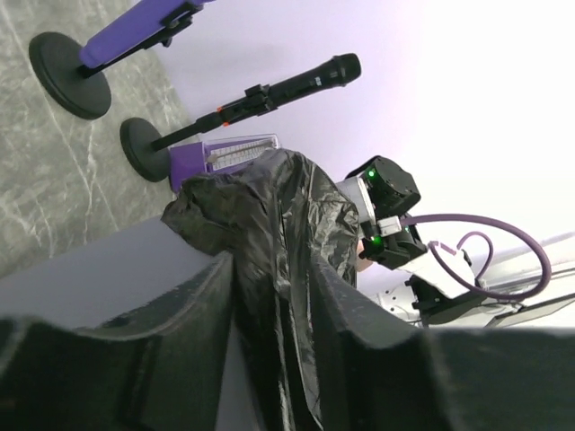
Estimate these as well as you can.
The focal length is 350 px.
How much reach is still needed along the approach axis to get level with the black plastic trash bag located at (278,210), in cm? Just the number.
3.3
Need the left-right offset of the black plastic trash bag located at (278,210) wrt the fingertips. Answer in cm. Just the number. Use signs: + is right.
+0.2
